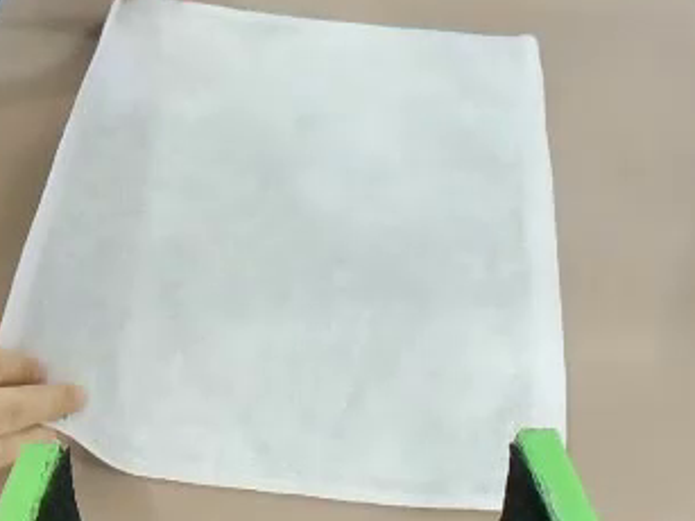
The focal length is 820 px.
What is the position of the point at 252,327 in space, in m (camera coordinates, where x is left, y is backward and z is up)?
(0.054, -0.470, -0.039)

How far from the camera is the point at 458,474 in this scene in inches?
16.69

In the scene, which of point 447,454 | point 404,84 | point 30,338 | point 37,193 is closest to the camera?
point 447,454

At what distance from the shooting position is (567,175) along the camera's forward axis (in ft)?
1.743

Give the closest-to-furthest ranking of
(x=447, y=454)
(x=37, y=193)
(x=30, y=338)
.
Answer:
1. (x=447, y=454)
2. (x=30, y=338)
3. (x=37, y=193)

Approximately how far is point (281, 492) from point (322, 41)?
0.336 metres

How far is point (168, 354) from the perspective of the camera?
1.508 ft

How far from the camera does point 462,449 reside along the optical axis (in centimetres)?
43.2

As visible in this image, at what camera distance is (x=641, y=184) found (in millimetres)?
528

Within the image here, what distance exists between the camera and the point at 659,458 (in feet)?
1.401

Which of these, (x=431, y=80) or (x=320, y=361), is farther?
(x=431, y=80)

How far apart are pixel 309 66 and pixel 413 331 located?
0.222 meters

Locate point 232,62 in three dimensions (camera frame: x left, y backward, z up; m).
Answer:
(0.083, -0.585, 0.145)

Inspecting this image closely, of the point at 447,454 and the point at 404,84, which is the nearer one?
the point at 447,454

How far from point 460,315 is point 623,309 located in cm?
10.1

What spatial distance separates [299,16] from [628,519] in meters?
0.426

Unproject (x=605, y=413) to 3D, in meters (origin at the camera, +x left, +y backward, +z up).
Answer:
(-0.145, -0.442, -0.086)

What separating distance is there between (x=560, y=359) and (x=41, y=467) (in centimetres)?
37.7

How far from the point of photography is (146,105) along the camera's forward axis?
22.09 inches

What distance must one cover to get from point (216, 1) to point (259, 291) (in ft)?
0.889

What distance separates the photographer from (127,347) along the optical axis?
462mm

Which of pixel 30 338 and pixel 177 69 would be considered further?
pixel 177 69

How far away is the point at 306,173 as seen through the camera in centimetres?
53.0
